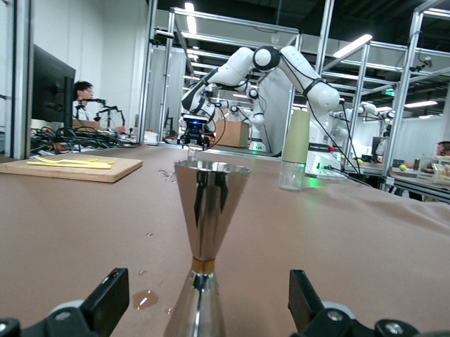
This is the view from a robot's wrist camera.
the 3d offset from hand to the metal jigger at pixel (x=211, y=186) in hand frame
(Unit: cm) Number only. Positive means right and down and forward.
0.2, -5.4, -0.5
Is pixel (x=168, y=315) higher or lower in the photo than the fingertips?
lower
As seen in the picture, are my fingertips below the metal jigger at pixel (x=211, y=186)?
yes
